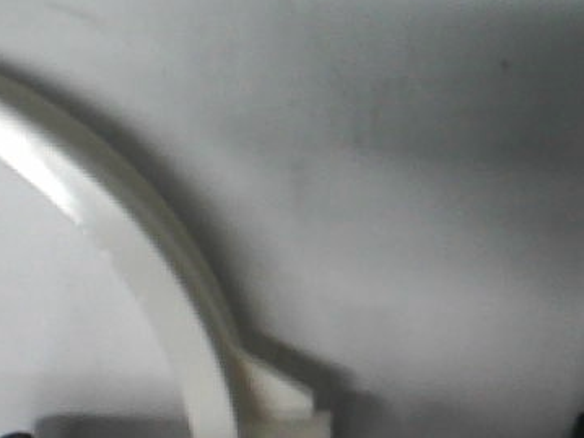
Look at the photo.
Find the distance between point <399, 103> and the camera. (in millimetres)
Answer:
Looks like 121mm.
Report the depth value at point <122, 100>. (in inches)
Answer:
4.8in or so.
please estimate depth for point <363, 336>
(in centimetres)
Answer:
Roughly 12.5cm from the viewpoint.
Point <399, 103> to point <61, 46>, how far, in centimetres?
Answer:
Straight line: 5.1cm.
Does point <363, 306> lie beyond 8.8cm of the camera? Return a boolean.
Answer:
True
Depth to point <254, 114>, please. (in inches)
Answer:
It's about 4.8in away.
